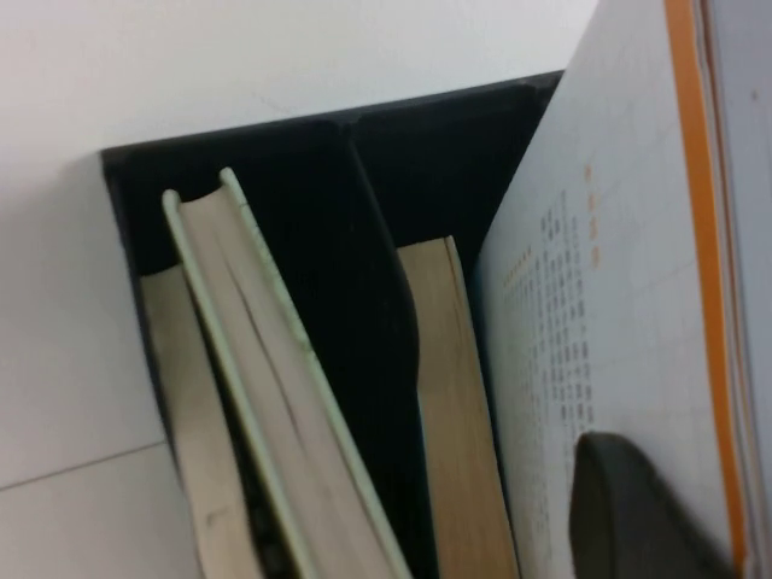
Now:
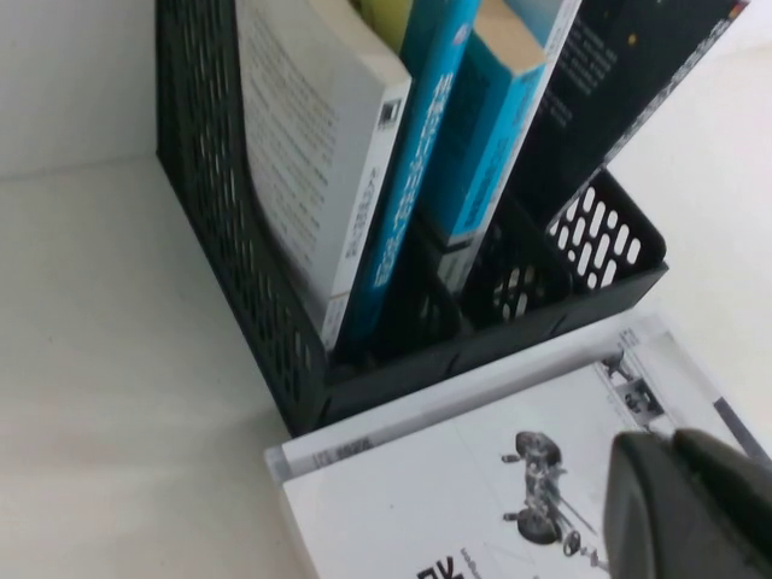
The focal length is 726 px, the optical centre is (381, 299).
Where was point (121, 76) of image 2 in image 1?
[112, 414]
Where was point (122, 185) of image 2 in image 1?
[123, 488]
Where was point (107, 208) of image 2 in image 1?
[104, 523]
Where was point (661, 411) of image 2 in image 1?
out of view
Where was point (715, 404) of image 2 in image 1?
out of view
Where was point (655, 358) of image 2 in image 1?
out of view
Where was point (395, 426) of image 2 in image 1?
out of view
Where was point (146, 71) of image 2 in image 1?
[142, 404]
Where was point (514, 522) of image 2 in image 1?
out of view
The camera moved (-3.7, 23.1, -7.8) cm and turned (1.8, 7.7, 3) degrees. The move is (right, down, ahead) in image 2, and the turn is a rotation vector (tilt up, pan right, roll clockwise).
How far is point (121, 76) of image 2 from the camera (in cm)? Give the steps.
Match in image 1: (112, 414)
Lens distortion: small
With the camera's turn undone = (112, 414) rotated by (-1.8, -7.7, -3) degrees = (0, 463)
Parallax in y = 463 - 76 = 387 px
Pixels from centre = 463 - 299 = 164 px
Depth = (focal length * move down - pixels from centre * move ahead) / parallax = (726 * 23.1 - 164 * (-7.8)) / 387 = (16770.6 - (-1279.2)) / 387 = 18049.8 / 387 = 46.6 cm
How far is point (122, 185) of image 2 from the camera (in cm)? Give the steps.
Match in image 1: (123, 488)
Lens distortion: small
With the camera's turn undone = (123, 488) rotated by (-1.8, -7.7, -3) degrees = (16, 542)
Parallax in y = 542 - 185 = 357 px
Pixels from centre = 542 - 299 = 243 px
Depth = (focal length * move down - pixels from centre * move ahead) / parallax = (726 * 23.1 - 243 * (-7.8)) / 357 = (16770.6 - (-1895.4)) / 357 = 18666 / 357 = 52.3 cm
